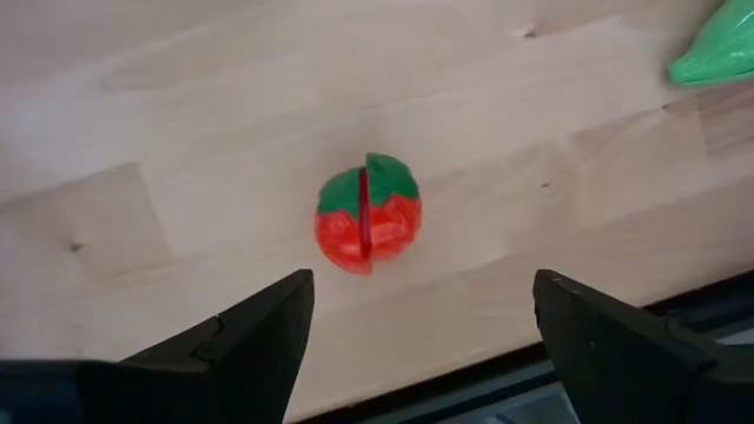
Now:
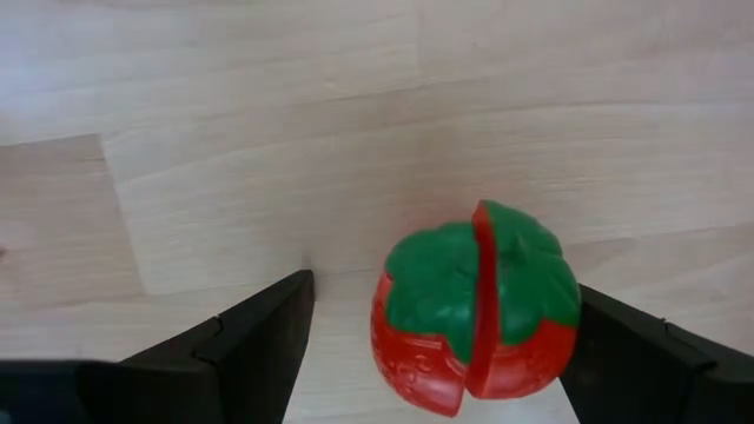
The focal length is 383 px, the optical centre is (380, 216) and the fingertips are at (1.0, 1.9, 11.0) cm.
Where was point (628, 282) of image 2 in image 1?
[467, 194]
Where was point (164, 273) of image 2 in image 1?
[185, 240]
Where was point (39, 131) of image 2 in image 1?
[97, 167]
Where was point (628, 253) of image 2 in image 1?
[464, 177]
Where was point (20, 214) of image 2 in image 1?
[88, 219]
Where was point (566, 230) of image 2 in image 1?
[422, 168]
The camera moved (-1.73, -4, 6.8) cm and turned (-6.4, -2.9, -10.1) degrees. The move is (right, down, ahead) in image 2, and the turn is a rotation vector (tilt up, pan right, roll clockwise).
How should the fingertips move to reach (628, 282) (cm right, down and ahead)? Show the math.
Match in image 1: (467, 194)
Lens distortion: small
Corrected for the turn = (467, 194) rotated by (6.4, 2.9, 10.1) degrees = (495, 168)
Parallax in x = 495 - 628 = -133 px
Pixels from centre = 495 - 380 = 115 px
Depth = (focal length × move right - pixels from centre × move ahead) / parallax = (383 × (-1.73) - 115 × 6.8) / (-133) = (-662.59 - 782) / (-133) = -1444.59 / (-133) = 10.9 cm
Right of the camera = (x - centre x) × depth / focal length = (628 - 380) × 10.9 / 383 = 7.1 cm
Down from the camera = (y - centre y) × depth / focal length = (282 - 216) × 10.9 / 383 = 1.9 cm
From the fingertips = (right, down, depth) - fingertips = (7.1, 1.9, 10.9) - (1.0, 1.9, 11.0) = (6.1, 0.0, -0.1) cm
Between the fingers? no
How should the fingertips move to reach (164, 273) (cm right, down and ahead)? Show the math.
Match in image 1: (185, 240)
Lens distortion: small
Corrected for the turn = (185, 240) rotated by (6.4, 2.9, 10.1) degrees = (211, 165)
Parallax in y = 165 - 273 = -108 px
Pixels from centre = 165 - 216 = -51 px
Depth = (focal length × move down - pixels from centre × move ahead) / parallax = (383 × (-4) - (-51) × 6.8) / (-108) = (-1532 - (-346.8)) / (-108) = -1185.2 / (-108) = 11.0 cm
Right of the camera = (x - centre x) × depth / focal length = (164 - 380) × 11.0 / 383 = -6.2 cm
Down from the camera = (y - centre y) × depth / focal length = (273 - 216) × 11.0 / 383 = 1.6 cm
From the fingertips = (right, down, depth) - fingertips = (-6.2, 1.6, 11.0) - (1.0, 1.9, 11.0) = (-7.2, -0.3, 0.0) cm
Between the fingers? no
